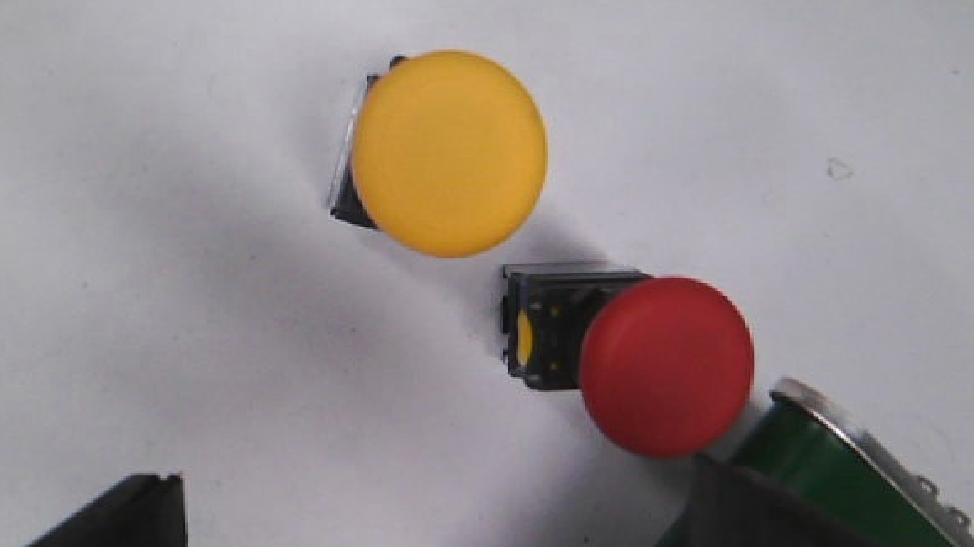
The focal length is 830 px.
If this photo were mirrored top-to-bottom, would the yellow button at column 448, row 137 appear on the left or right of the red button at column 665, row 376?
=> Left.
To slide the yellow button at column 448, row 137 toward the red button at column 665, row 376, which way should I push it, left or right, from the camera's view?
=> Right.
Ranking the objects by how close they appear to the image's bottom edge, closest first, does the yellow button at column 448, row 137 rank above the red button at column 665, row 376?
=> No.
